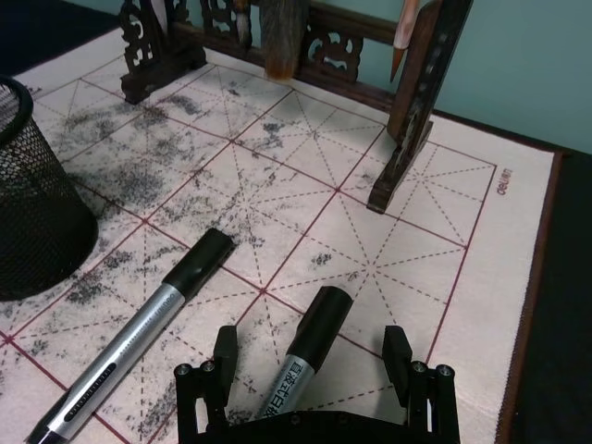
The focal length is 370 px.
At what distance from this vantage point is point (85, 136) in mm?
313

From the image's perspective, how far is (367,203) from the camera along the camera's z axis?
26.7cm

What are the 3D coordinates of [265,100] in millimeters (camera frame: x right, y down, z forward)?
(-27, -117, 351)

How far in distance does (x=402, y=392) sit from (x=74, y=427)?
0.149 metres

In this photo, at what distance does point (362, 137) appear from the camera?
0.321 m

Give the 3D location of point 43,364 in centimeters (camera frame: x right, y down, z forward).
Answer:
(-13.3, 7.6, 19.2)

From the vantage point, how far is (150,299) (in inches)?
8.05

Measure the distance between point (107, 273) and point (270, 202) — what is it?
11.8cm

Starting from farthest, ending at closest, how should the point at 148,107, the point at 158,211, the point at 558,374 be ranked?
the point at 148,107 → the point at 158,211 → the point at 558,374

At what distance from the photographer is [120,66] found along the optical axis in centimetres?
38.8

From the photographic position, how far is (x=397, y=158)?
24.0 cm

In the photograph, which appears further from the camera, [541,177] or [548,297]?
[541,177]

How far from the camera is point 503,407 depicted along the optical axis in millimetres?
183

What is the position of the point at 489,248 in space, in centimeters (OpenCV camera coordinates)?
(13.4, 1.8, 24.7)

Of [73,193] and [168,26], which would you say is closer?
[73,193]

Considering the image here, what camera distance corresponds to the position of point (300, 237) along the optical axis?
249mm

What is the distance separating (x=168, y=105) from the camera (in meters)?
0.344

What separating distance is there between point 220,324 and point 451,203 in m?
0.188

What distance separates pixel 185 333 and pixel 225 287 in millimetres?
35

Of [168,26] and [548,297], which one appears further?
[168,26]

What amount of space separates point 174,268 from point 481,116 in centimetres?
31.6

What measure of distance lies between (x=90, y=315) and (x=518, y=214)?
0.974ft

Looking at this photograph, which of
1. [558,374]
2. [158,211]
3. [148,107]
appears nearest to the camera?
[558,374]
